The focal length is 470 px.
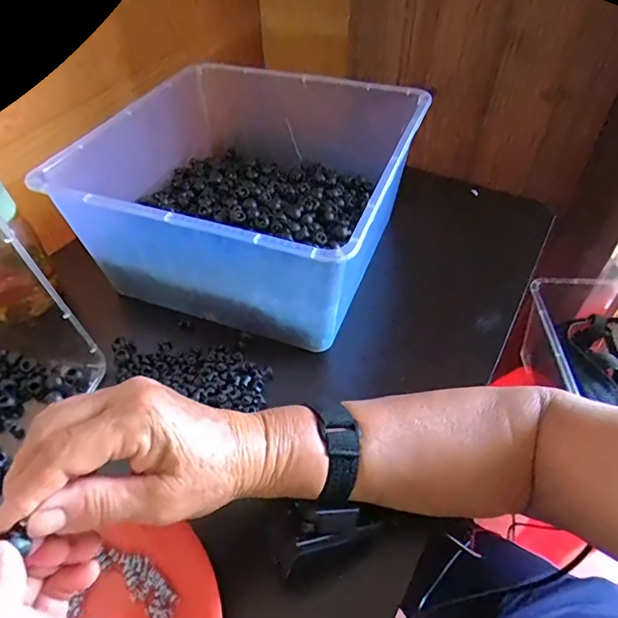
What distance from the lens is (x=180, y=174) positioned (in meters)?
0.572

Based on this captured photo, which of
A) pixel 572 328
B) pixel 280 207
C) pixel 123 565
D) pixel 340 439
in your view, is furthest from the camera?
pixel 572 328

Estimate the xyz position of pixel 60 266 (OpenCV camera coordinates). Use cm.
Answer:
(-27.2, -4.6, 52.0)

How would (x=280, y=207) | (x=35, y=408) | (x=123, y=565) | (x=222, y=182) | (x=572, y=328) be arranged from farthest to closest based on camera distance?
(x=572, y=328)
(x=222, y=182)
(x=280, y=207)
(x=35, y=408)
(x=123, y=565)

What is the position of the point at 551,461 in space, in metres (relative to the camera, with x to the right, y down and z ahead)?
(0.150, 0.094, 0.293)

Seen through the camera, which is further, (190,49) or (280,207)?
(190,49)

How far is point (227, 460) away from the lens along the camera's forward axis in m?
0.255

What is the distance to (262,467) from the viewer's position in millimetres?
271

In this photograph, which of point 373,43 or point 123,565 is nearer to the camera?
point 123,565

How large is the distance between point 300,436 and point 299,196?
0.331m

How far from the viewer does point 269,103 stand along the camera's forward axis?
58.8 cm

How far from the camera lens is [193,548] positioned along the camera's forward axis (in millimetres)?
312

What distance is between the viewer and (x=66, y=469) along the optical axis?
0.709 feet

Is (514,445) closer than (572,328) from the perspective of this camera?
Yes

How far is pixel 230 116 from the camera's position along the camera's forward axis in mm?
605

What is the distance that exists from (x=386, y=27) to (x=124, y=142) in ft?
1.251

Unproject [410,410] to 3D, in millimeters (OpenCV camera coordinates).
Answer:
(68, 69, 319)

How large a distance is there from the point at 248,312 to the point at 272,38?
0.651m

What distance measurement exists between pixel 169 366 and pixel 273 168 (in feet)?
0.956

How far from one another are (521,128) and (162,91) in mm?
489

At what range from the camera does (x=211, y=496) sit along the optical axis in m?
0.248

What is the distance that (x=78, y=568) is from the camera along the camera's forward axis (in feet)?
0.818

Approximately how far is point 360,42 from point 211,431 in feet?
2.028
